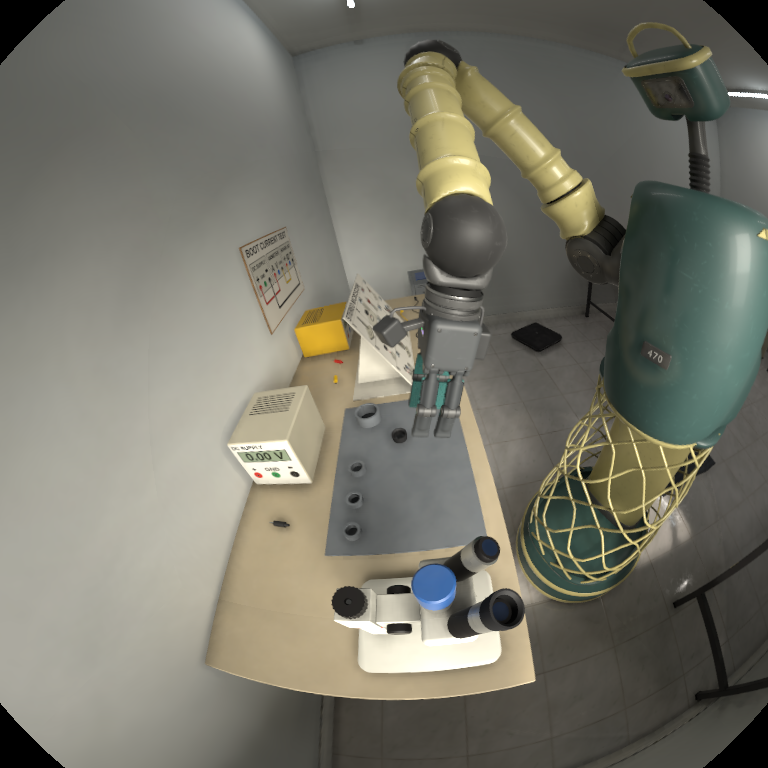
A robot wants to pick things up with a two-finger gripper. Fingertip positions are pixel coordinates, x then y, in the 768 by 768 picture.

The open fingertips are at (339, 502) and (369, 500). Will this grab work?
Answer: Yes

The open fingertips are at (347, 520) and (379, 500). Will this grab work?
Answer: No

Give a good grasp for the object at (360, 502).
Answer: [[342, 508], [367, 495]]

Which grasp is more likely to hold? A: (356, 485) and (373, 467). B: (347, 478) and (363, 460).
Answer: B

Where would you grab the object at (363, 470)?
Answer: [[345, 475], [370, 464]]

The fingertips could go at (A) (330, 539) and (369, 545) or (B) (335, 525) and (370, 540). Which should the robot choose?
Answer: B

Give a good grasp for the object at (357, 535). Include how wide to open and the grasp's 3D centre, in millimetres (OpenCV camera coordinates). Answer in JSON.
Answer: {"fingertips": [[339, 540], [366, 524]], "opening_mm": 62, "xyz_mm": [-61, 292, 541]}

